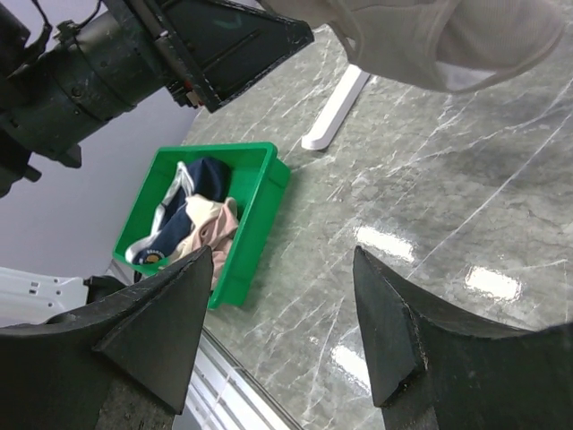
depth diff the spot at pixel 259,106 - the spot at pixel 373,366: 566 millimetres.
the spot at pixel 214,133 distance from viewpoint: 750 millimetres.
range to the spot at pixel 457,246: 350 millimetres.
the spot at pixel 259,106 distance from the spot at pixel 457,246: 467 millimetres.
distance between the spot at pixel 214,133 and the spot at pixel 373,366: 701 millimetres.
Euclidean distance the spot at pixel 286,116 to the spot at pixel 249,320: 340 millimetres.
far object the spot at pixel 249,320 vs the spot at pixel 91,338: The spot at pixel 249,320.
